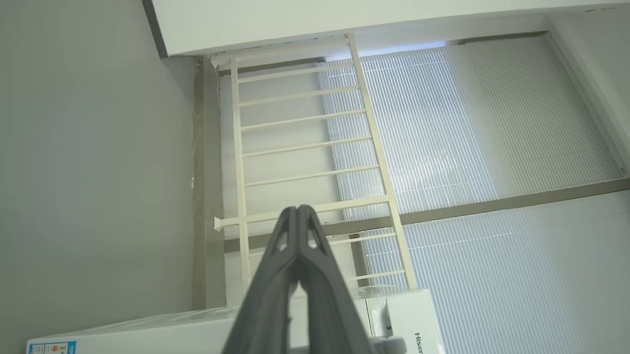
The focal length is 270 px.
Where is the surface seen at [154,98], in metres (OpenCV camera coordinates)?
(-0.664, -0.322, 1.049)

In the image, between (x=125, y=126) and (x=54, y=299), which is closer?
(x=54, y=299)

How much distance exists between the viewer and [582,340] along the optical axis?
3.683ft

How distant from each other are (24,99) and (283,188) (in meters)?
0.905

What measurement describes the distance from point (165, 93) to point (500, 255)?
1642mm

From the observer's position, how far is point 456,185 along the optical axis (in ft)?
4.094

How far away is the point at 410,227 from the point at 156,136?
1.141 metres

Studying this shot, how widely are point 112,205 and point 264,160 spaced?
0.654m

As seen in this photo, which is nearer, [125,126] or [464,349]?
[125,126]

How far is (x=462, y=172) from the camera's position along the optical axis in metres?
1.266

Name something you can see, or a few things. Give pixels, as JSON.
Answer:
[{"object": "white ladder-like rail", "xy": [306, 149]}]

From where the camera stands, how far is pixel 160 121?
1.071 m

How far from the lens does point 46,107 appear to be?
575 mm

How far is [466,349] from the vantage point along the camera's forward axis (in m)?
1.092

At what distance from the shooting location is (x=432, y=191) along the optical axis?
1240 mm

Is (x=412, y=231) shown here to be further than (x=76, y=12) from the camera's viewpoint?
Yes

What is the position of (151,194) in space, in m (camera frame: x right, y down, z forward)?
(-0.595, 0.065, 0.946)

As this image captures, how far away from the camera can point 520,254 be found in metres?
1.198
